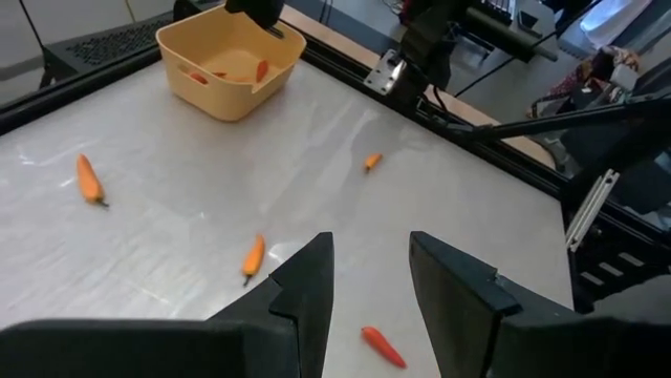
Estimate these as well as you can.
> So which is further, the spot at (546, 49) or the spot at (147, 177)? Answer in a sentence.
The spot at (546, 49) is deeper.
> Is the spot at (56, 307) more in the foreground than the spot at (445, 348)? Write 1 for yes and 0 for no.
0
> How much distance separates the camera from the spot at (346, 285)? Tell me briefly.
Roughly 39.0 cm from the viewpoint.
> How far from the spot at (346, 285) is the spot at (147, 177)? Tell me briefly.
approx 26.2 cm
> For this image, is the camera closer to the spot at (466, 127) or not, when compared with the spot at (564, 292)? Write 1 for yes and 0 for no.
0
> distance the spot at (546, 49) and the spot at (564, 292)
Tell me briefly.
Somewhere around 91.2 cm.
